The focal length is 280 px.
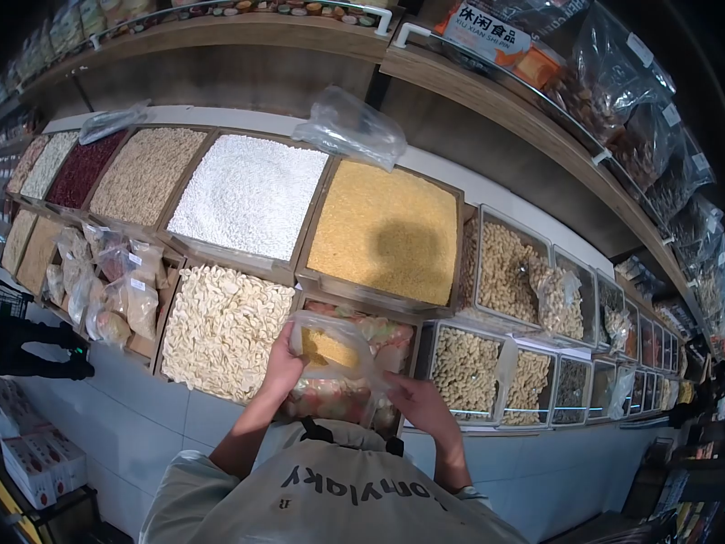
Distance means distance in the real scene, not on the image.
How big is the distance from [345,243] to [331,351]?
0.738 feet

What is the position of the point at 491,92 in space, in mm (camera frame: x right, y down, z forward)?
(181, -259, 302)

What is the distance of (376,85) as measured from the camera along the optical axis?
1.894 ft

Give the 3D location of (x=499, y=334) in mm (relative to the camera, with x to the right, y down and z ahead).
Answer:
(442, 196, 797)

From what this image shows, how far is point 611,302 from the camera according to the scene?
80.7 cm

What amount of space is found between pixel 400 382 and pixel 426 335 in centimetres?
39.6

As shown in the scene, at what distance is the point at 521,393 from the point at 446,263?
650mm

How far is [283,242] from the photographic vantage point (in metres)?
0.566

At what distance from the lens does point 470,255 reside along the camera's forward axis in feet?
2.330

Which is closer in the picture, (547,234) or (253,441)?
(253,441)

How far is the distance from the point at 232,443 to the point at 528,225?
37.51 inches

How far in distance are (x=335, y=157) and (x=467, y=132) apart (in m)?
0.355

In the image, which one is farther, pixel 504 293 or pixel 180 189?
pixel 504 293

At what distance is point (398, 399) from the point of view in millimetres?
417

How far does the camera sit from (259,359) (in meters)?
0.623

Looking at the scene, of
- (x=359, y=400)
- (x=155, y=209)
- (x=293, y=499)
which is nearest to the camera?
(x=293, y=499)

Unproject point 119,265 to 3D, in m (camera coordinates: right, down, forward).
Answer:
(-0.702, -0.035, 0.571)

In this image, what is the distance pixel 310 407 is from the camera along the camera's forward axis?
62.9 cm

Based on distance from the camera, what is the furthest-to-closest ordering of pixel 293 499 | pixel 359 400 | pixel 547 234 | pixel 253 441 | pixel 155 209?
pixel 547 234 → pixel 359 400 → pixel 155 209 → pixel 253 441 → pixel 293 499

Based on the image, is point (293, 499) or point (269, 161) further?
point (269, 161)

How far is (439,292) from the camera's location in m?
0.578

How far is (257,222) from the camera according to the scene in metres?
0.600

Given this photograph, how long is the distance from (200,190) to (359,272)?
42.7 centimetres
